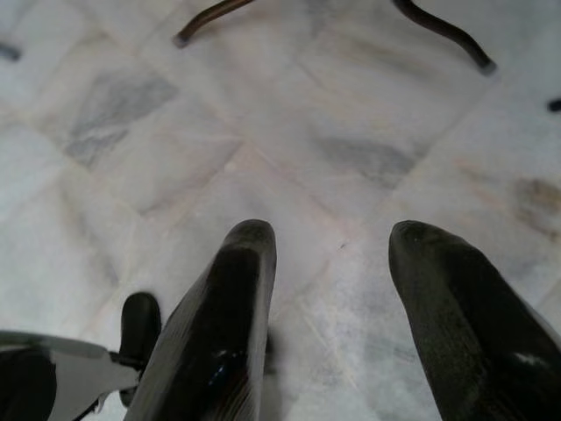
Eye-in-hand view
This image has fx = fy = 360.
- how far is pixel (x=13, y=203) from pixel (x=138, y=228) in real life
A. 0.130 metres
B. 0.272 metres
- B. 0.272 metres
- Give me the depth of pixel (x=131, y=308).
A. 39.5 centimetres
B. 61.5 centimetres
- B. 61.5 centimetres
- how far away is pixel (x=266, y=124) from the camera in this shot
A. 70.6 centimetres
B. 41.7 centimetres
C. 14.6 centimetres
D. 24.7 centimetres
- A. 70.6 centimetres
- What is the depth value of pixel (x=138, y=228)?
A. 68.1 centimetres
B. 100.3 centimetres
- A. 68.1 centimetres
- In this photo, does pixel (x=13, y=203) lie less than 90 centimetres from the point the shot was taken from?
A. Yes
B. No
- A. Yes
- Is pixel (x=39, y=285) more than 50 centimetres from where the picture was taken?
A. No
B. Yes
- B. Yes
